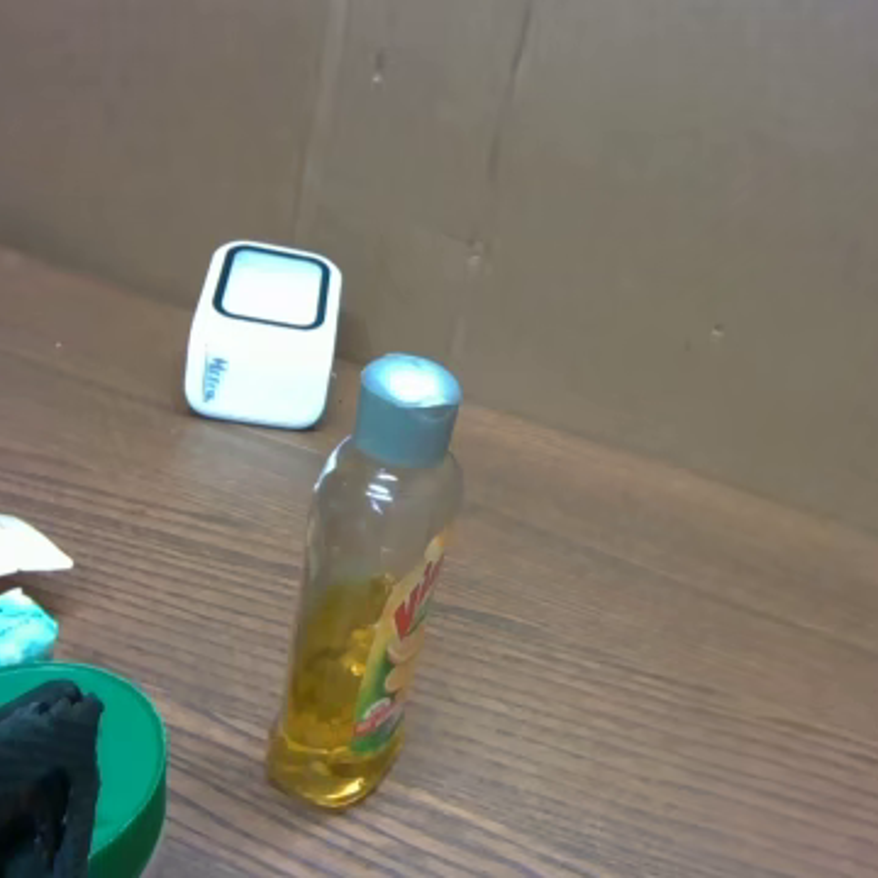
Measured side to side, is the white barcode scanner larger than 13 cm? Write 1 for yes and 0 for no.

0

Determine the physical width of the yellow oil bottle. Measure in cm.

4.0

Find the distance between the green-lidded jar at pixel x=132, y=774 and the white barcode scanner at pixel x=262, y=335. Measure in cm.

35.7

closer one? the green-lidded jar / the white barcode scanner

green-lidded jar

